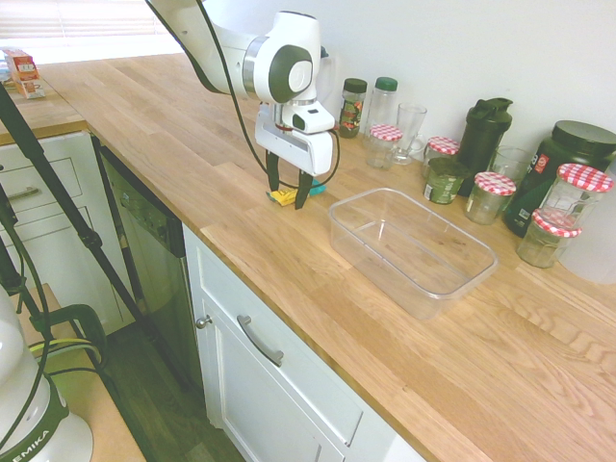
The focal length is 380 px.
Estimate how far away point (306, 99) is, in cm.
66.3
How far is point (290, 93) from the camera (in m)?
0.577
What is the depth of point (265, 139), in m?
0.774
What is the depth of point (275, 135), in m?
0.743
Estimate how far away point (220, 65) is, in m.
0.577
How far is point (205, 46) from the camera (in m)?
0.562
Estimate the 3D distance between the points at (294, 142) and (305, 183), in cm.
8.1
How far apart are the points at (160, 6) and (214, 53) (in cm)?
13.5
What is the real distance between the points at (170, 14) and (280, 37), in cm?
16.5
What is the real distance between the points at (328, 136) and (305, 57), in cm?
14.4
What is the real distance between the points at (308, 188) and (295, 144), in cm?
9.3
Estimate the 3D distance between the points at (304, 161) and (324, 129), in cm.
7.0
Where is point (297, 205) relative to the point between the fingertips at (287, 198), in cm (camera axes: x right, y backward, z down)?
2.4, 4.1, 1.7
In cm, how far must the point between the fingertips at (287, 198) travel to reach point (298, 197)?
5.8
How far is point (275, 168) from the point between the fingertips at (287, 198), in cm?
6.8
